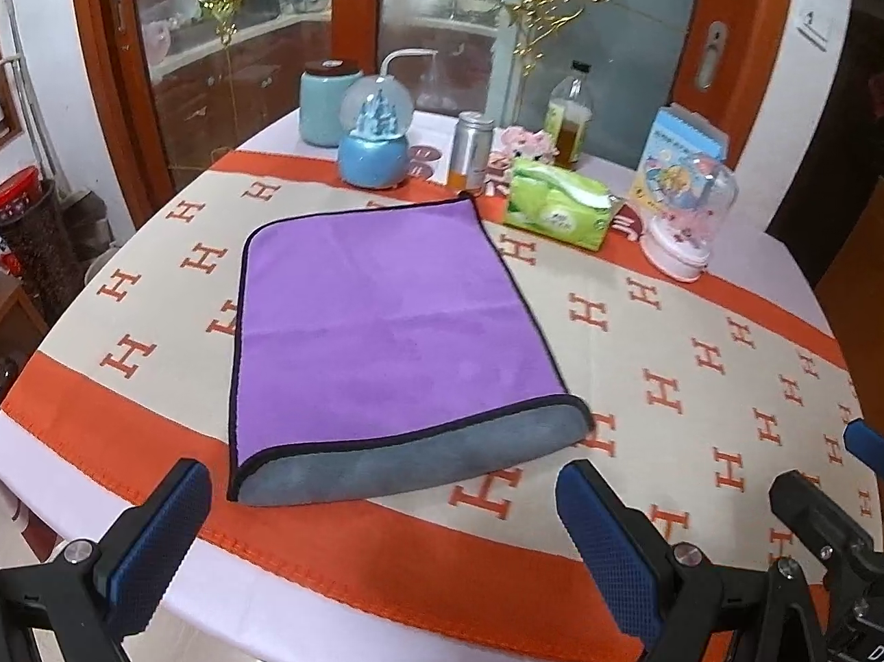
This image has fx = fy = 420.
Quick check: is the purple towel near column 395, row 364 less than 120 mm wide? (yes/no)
no
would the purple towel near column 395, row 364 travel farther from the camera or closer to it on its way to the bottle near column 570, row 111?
farther
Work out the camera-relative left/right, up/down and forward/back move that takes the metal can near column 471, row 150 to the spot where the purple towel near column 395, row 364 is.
left: 107 mm / down: 271 mm / back: 136 mm
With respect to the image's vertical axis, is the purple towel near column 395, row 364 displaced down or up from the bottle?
down
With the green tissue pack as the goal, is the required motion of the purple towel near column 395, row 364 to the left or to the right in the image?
right
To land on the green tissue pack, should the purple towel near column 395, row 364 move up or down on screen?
up
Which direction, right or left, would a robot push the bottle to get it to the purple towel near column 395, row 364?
left
